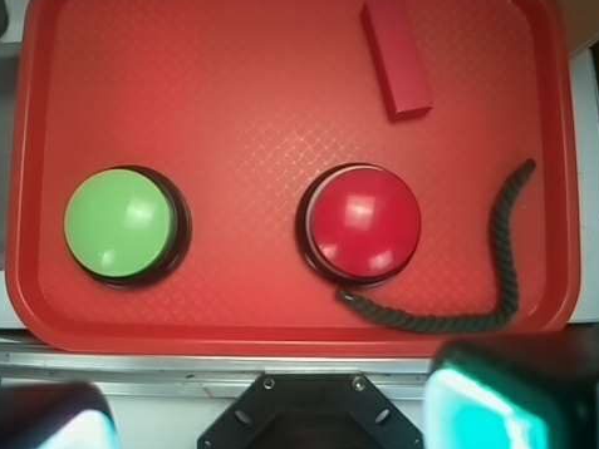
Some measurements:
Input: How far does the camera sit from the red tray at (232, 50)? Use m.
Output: 0.30 m.
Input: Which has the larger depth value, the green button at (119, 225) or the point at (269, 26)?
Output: The point at (269, 26).
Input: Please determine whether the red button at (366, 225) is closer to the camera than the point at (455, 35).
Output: Yes.
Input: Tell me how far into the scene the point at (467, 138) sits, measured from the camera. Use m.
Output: 0.30 m.
